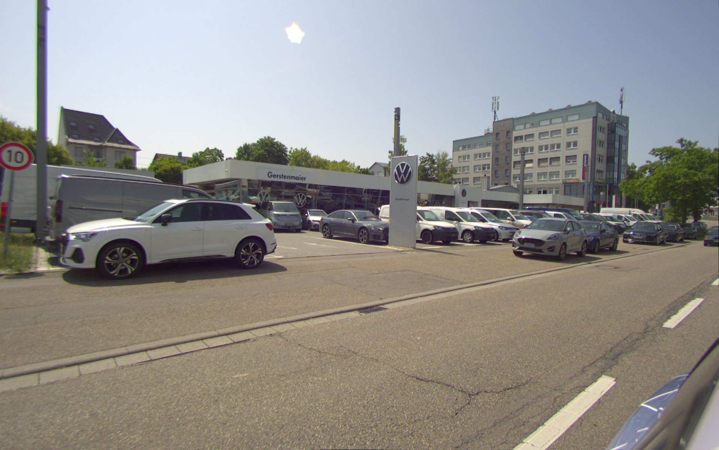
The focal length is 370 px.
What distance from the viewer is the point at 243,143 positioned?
244 ft

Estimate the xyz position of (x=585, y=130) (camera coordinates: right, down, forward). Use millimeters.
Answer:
(47441, -17862, 76539)

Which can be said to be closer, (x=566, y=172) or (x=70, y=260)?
(x=70, y=260)

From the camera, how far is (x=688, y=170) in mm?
34457

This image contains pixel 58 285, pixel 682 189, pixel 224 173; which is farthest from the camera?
pixel 682 189

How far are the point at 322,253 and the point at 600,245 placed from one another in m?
13.1

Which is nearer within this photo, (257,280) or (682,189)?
(257,280)

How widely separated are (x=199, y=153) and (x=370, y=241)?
230 ft

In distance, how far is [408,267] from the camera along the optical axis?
1021cm

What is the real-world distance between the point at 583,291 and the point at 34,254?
1315 centimetres

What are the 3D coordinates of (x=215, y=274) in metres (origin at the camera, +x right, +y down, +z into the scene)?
(-3.01, 1.12, 8.02)

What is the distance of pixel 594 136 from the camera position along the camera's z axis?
2960 inches

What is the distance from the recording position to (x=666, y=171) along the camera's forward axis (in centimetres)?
3589

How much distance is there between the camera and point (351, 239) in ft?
60.4

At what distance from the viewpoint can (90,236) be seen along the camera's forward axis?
22.8 ft

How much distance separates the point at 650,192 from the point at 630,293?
1520 inches

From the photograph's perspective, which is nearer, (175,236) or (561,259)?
(175,236)

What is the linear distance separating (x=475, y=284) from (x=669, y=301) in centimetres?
355

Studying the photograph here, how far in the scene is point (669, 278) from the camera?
10.0 meters

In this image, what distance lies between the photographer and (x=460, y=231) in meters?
19.7

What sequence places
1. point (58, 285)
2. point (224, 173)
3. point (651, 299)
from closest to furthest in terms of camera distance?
point (58, 285) < point (651, 299) < point (224, 173)

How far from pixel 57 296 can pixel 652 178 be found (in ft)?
159

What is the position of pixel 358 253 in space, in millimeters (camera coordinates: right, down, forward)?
(147, 1089, 12977)
